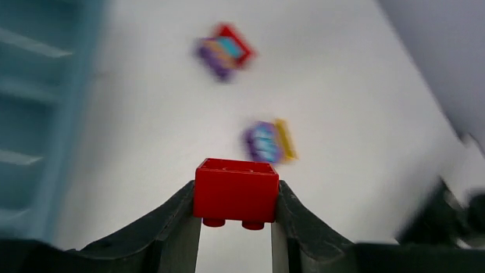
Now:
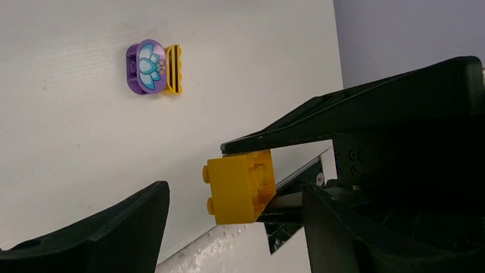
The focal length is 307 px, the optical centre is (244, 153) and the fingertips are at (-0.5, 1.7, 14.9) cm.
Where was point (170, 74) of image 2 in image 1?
[284, 144]
